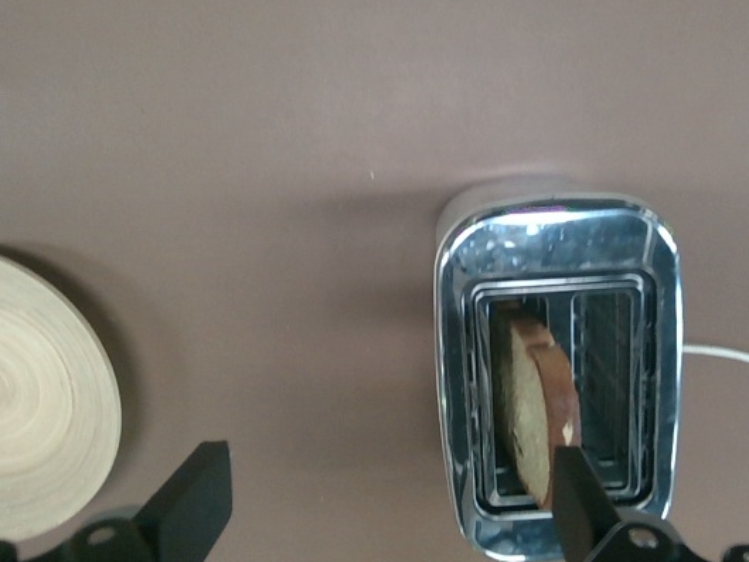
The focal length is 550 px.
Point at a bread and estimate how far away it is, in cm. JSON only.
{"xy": [538, 412], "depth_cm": 31.4}
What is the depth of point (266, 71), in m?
0.486
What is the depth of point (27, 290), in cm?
49.5
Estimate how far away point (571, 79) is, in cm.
48.6
